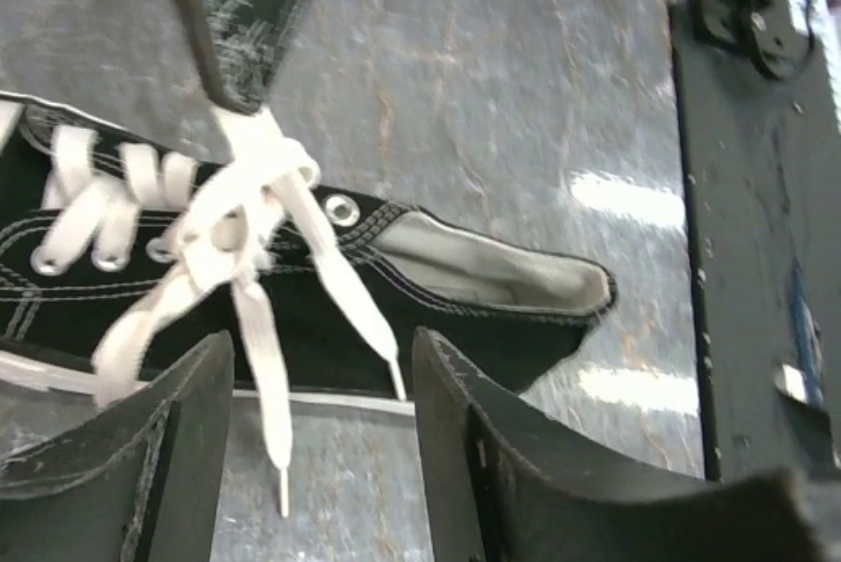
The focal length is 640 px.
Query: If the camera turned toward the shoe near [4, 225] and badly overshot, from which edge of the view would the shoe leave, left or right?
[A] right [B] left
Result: [A] right
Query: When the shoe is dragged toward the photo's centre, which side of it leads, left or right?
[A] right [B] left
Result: [A] right
